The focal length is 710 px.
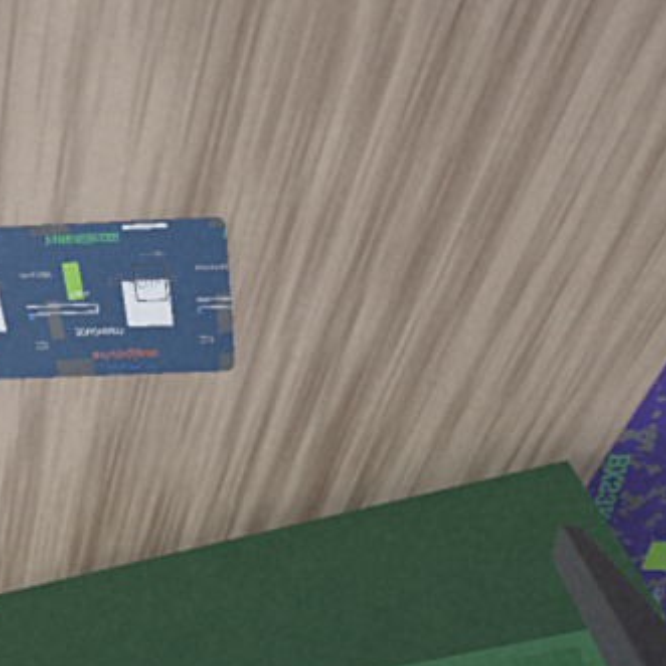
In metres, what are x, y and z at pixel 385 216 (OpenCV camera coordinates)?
(0.015, -0.035, 0.220)

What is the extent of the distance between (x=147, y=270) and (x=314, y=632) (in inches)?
5.03

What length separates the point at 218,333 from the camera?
0.23 m

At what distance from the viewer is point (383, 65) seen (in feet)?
0.66

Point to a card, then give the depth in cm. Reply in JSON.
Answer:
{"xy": [99, 298], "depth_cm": 22.2}

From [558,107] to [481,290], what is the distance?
2.26 inches

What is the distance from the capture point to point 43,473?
9.91 inches

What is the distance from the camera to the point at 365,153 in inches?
8.30

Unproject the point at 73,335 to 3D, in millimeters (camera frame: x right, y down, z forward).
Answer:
(-86, 1, 226)

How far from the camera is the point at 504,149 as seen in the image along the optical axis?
0.704ft

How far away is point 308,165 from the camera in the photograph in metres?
0.21

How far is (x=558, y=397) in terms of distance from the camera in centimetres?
25.6

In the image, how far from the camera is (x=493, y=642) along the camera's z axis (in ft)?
0.69

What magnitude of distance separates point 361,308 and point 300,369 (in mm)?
29
